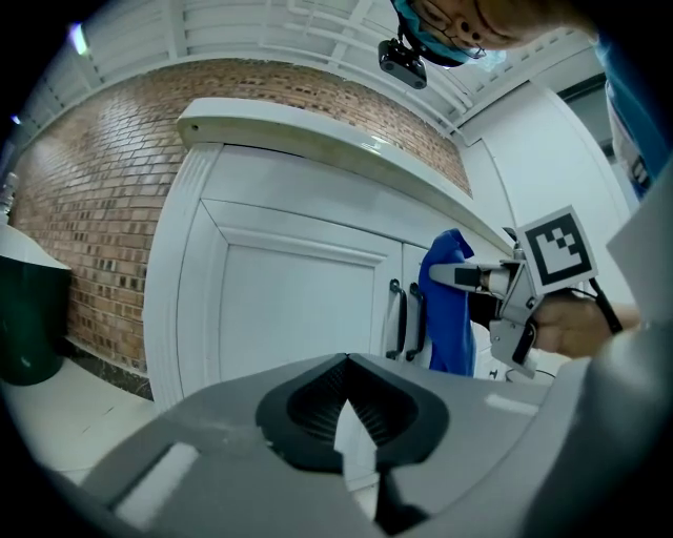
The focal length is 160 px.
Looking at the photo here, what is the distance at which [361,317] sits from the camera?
0.211 meters

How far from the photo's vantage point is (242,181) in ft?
0.534

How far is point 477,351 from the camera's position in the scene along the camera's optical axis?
12.60 inches

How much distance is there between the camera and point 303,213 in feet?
0.620

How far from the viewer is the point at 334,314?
0.198 metres

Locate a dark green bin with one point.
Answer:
[26,316]

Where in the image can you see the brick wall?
[96,211]

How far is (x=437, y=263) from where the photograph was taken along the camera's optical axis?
201 millimetres

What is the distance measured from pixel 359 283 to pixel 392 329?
87 millimetres

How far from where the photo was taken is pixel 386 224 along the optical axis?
23.4 cm

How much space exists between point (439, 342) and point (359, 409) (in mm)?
161

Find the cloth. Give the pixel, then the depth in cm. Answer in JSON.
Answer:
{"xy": [451, 306], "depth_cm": 18.5}

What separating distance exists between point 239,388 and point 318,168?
24.9cm

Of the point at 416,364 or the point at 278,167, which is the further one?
the point at 416,364

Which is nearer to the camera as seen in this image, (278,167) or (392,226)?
(278,167)

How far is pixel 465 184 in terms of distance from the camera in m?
1.285

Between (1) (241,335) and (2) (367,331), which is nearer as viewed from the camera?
(1) (241,335)

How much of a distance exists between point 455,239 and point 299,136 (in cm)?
25.0

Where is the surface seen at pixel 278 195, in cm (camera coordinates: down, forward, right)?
(-9.8, 17.9, -8.0)

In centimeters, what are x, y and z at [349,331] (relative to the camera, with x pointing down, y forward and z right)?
(7.5, 20.3, 1.0)
